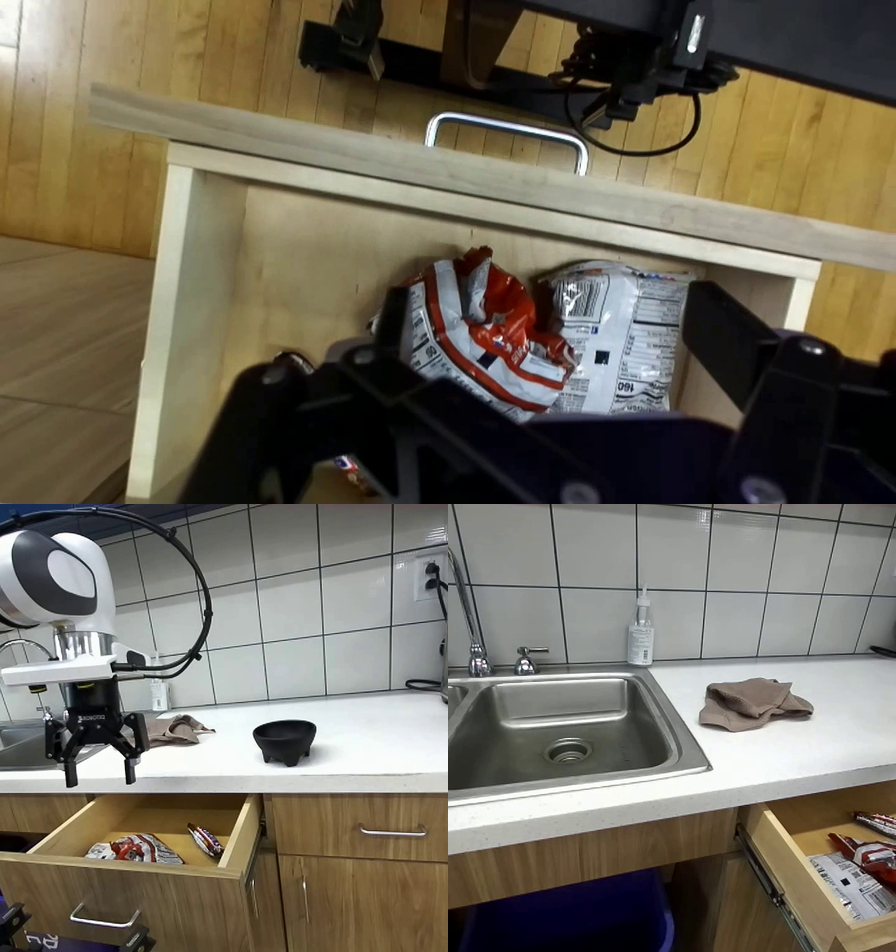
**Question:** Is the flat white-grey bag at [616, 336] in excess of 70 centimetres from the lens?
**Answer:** no

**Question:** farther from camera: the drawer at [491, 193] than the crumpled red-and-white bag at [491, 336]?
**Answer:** no

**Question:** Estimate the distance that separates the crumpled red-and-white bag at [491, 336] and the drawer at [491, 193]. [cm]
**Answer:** 9.6

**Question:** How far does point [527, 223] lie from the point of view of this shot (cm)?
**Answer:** 27.5

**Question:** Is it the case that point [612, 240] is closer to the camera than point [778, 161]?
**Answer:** yes

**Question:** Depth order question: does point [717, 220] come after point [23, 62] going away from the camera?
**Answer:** no

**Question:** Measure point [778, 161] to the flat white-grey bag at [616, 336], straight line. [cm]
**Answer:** 96.6

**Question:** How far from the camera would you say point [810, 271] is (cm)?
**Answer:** 28.4

